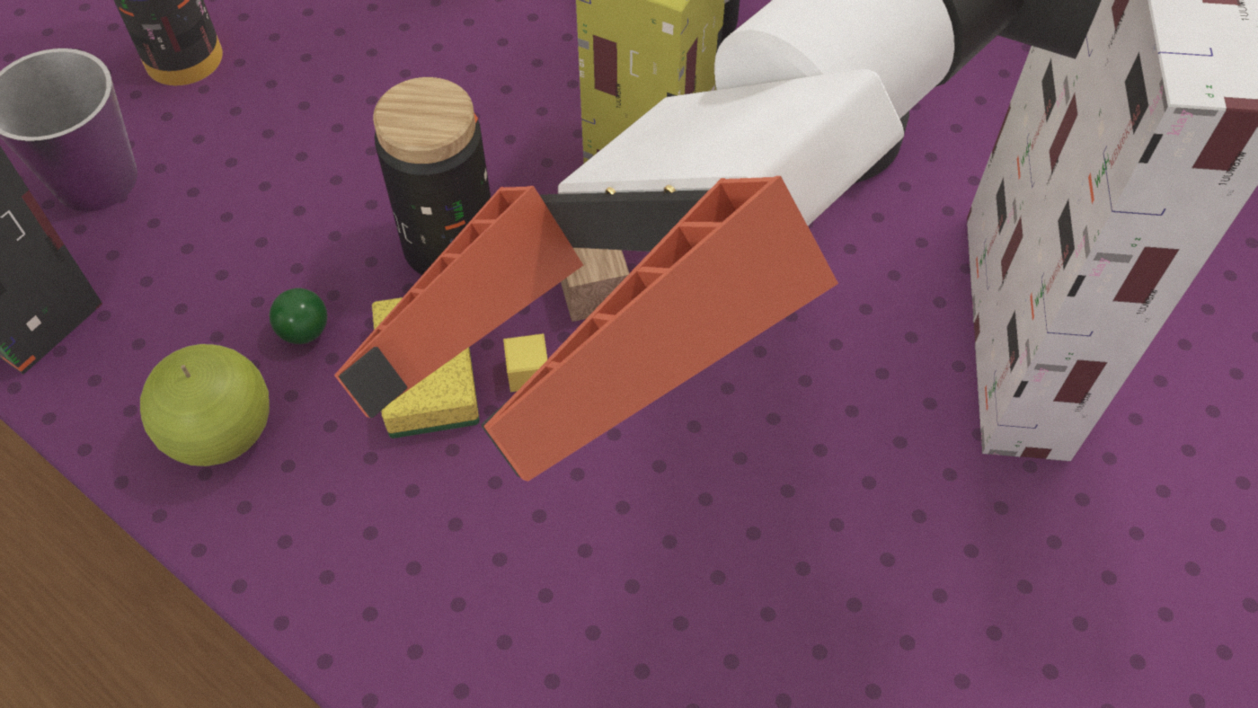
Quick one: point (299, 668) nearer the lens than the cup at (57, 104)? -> Yep.
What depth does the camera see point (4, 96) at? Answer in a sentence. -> Point (4, 96) lies at roughly 80.7 centimetres from the camera.
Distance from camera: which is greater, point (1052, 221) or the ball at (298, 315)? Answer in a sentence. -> From the camera's viewpoint, the farther of point (1052, 221) and the ball at (298, 315) is the ball at (298, 315).
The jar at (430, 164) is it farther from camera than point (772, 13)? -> Yep.
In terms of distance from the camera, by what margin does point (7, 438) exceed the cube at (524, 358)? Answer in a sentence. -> In this image, point (7, 438) is behind the cube at (524, 358) by roughly 70.1 centimetres.
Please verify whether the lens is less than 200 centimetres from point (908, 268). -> Yep.
